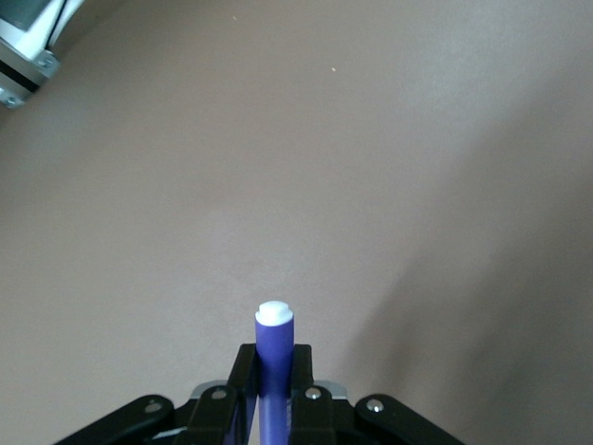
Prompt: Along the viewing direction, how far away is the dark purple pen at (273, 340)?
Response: around 5.5 inches

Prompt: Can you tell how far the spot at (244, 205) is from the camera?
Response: around 14.0 inches

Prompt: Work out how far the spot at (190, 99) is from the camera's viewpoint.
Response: around 15.4 inches

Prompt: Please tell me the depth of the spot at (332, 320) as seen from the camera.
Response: around 12.7 inches

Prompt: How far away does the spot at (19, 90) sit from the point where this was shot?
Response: around 16.1 inches

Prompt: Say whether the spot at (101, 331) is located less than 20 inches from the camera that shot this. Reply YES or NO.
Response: YES

